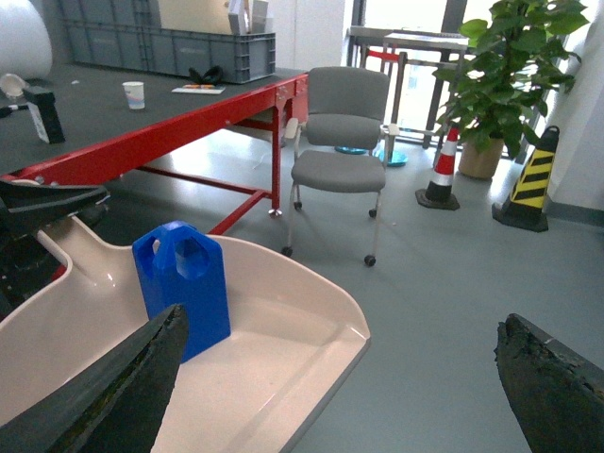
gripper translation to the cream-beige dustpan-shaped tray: Left 1.8 inches, down 5.8 inches, forward 3.4 inches.
